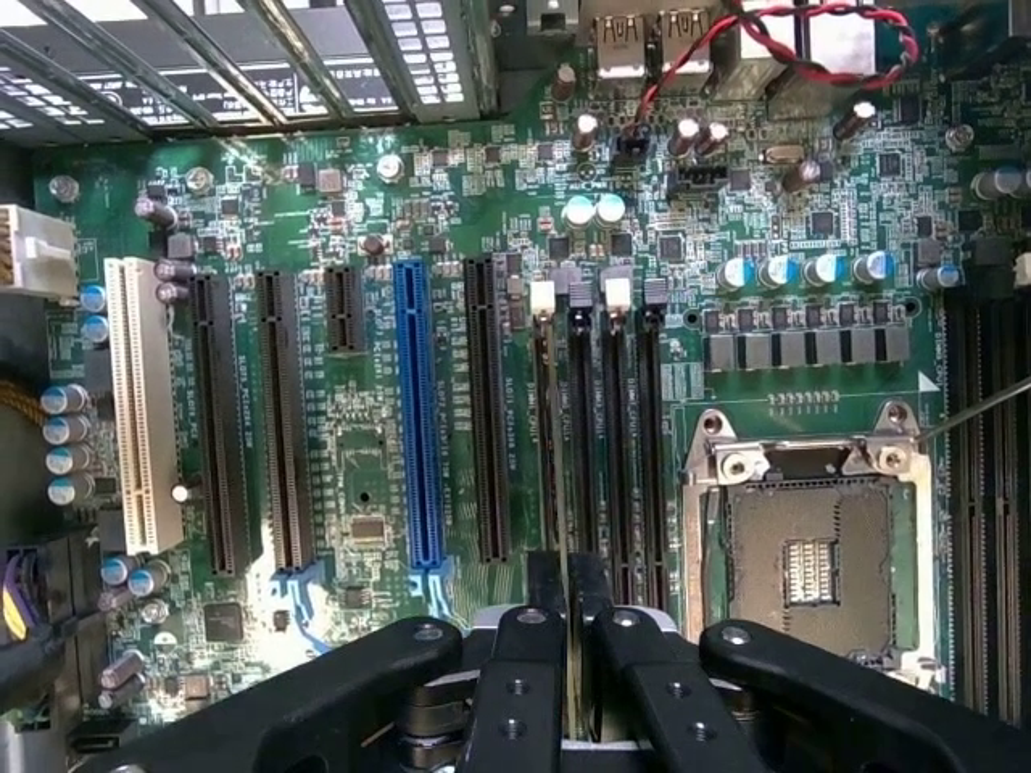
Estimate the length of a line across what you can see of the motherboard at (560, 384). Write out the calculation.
Actual size ≈ 26.7 cm
Endpoints: (83, 403), (945, 369)
Apparent size = √((945 − 83)² + (403 − 369)²) = 863 px
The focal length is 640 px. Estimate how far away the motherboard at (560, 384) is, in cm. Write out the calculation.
Depth = focal length × actual size ÷ apparent size = 640 × 26.7 ÷ 863 = 19.8 cm
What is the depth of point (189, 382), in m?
0.20
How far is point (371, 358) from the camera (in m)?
0.20
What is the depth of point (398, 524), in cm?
19.8
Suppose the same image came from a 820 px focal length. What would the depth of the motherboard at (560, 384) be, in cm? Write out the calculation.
Depth = focal length × actual size ÷ apparent size = 820 × 26.7 ÷ 863 = 25.4 cm
